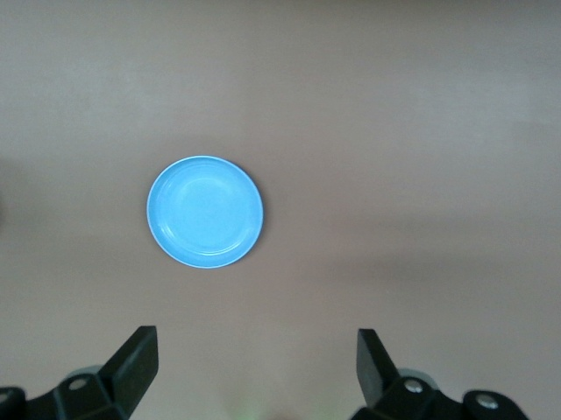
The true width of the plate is 0.20 m.
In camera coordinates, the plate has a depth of 0.59 m.
